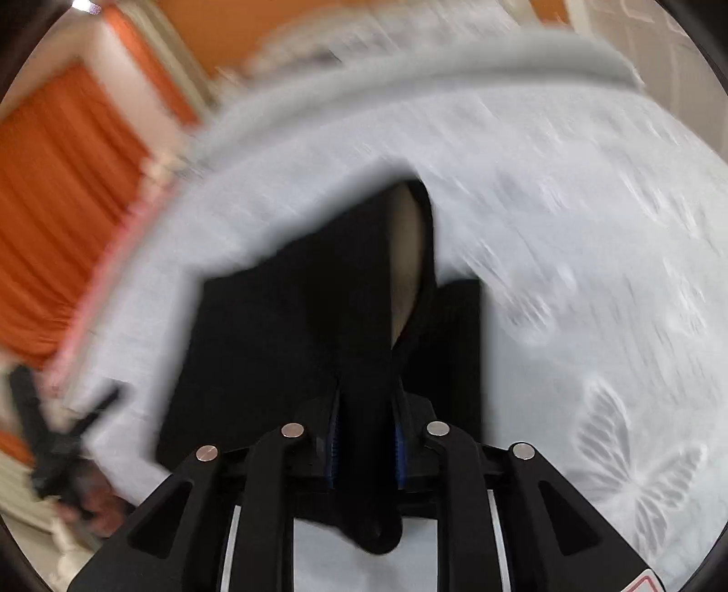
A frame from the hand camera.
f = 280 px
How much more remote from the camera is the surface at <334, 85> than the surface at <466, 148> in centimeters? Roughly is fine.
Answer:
About 34 cm
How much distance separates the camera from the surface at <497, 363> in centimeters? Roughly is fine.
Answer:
About 19 cm
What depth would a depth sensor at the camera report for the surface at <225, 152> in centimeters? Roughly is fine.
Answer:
About 94 cm
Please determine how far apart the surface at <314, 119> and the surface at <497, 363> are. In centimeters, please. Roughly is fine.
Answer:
About 93 cm
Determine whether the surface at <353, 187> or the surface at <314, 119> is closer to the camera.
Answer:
The surface at <353, 187>
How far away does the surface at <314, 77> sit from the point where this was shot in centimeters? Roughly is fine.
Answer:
About 74 cm
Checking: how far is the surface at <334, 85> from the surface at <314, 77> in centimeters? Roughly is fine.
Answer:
About 13 cm
